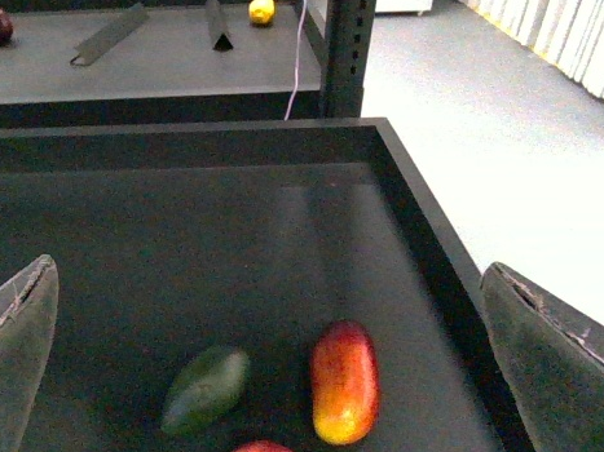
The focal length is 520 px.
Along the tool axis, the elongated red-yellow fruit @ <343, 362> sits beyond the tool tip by 9.6 inches.
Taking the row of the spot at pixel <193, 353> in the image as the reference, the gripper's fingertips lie above it.
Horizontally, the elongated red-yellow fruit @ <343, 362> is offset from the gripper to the right.
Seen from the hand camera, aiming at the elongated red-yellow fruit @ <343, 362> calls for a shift down.
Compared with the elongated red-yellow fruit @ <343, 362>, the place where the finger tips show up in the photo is higher.
